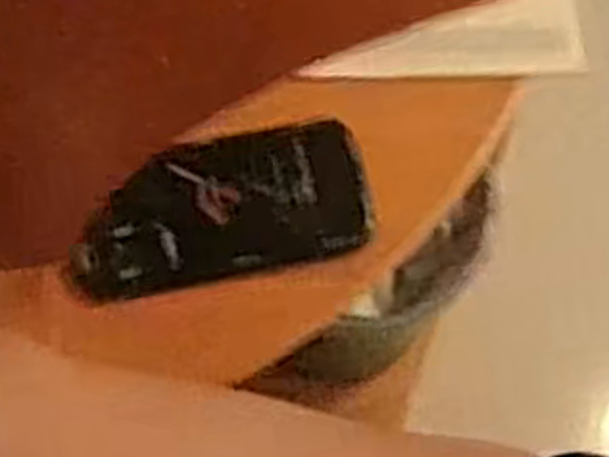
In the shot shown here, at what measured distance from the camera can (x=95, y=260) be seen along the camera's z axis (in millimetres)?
645

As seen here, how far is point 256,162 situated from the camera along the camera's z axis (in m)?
0.662

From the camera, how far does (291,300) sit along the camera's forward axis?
66.5 centimetres

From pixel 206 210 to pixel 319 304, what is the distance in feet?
0.270

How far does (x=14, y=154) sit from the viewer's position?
2.378ft

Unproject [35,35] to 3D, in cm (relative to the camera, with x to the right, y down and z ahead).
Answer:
(-16.2, -11.6, 71.7)

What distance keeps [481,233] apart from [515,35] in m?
0.393

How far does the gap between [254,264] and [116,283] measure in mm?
75

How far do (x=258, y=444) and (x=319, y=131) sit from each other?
0.398 metres

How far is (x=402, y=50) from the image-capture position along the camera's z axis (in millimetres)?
719

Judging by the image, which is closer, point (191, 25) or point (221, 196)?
point (221, 196)

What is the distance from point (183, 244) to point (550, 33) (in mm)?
248

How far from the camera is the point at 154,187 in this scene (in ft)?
2.140

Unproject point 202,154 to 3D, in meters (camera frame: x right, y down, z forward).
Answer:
(-0.056, -0.041, 0.658)

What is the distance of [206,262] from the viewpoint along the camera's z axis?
2.142 feet

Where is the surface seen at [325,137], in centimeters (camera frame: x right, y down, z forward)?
(1.2, -5.1, 66.7)

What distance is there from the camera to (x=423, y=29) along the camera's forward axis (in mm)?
725

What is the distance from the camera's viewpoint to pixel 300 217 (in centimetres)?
66.3

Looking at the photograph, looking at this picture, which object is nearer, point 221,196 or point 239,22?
point 221,196

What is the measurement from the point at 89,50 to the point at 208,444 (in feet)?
1.646
